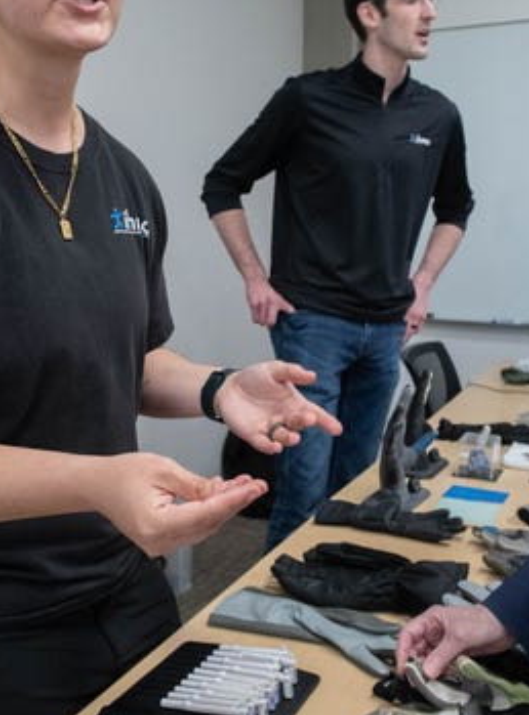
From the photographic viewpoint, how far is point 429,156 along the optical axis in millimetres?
2639

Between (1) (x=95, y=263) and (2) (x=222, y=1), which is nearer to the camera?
(1) (x=95, y=263)

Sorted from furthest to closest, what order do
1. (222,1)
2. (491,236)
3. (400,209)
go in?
1. (491,236)
2. (222,1)
3. (400,209)

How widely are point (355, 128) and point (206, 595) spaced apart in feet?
5.61

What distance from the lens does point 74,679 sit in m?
1.04

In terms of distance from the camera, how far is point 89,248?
104 centimetres

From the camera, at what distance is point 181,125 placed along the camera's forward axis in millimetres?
3365

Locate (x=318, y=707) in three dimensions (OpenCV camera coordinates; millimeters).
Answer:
(64, 425, 1027)

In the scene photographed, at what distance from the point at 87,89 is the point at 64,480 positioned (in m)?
2.29

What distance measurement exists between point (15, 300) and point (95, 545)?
0.34 m

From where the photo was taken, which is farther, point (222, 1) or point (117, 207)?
point (222, 1)

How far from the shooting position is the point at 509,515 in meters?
1.71

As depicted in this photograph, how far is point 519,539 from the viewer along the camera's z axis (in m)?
1.52

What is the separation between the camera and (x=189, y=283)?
349 centimetres

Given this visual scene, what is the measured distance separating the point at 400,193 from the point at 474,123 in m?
1.88

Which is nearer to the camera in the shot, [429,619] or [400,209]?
[429,619]

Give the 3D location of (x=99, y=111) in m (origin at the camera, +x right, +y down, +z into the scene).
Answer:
(-0.57, -0.85, 2.85)

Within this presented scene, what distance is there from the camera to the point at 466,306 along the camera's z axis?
14.2ft

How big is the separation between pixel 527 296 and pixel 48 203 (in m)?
3.55

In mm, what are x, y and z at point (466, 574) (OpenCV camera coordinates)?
(324, 352, 1396)

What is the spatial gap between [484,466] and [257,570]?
756 millimetres

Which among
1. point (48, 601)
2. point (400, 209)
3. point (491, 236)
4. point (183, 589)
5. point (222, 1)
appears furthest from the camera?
point (491, 236)

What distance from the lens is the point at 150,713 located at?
96 centimetres
